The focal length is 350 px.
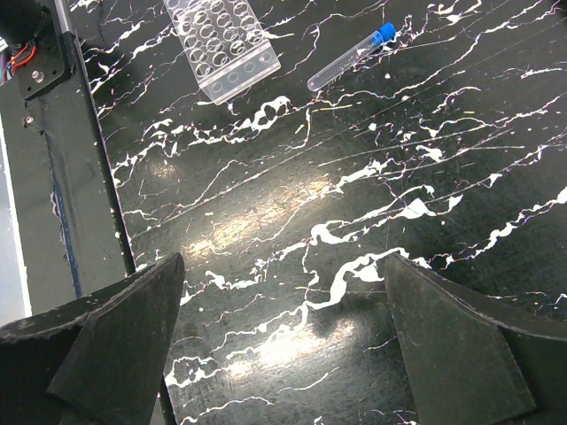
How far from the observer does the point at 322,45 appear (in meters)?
0.327

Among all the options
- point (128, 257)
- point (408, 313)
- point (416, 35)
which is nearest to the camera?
point (408, 313)

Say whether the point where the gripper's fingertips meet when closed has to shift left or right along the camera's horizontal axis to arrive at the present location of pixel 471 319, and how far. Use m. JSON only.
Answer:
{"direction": "right", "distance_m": 0.044}

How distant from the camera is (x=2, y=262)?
1.248ft

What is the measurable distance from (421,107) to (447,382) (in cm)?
24.8

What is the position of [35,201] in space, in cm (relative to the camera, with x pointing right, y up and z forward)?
(-28.2, 1.7, 38.5)

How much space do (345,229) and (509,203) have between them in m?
0.122

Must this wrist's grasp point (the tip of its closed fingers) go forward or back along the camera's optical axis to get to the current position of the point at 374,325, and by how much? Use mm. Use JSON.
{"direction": "forward", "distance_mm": 114}

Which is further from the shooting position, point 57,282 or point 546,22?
point 57,282

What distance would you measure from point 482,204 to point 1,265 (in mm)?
483

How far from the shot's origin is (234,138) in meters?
0.333

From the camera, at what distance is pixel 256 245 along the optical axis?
304mm

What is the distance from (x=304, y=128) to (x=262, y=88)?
6.4cm

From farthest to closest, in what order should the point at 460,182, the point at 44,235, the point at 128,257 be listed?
1. the point at 44,235
2. the point at 128,257
3. the point at 460,182

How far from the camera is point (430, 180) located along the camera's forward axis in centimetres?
27.4

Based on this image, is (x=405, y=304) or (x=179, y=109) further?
(x=179, y=109)

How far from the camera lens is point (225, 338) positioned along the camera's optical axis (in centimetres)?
29.4

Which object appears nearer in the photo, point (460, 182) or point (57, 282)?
point (460, 182)

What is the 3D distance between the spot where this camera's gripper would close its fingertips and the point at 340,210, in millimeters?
149

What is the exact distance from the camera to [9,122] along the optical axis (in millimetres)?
426

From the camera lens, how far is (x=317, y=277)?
283mm

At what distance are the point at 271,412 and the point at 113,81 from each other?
0.383m

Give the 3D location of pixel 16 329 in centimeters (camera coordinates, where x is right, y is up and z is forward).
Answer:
(-5.6, -2.4, 7.1)

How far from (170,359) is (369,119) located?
27.3 cm

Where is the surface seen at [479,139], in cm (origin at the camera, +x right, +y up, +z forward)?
(15.1, 6.0, 26.9)

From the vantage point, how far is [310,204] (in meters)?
0.298

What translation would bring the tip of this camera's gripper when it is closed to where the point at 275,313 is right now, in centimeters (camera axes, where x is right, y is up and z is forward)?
(-0.7, -6.1, 13.7)
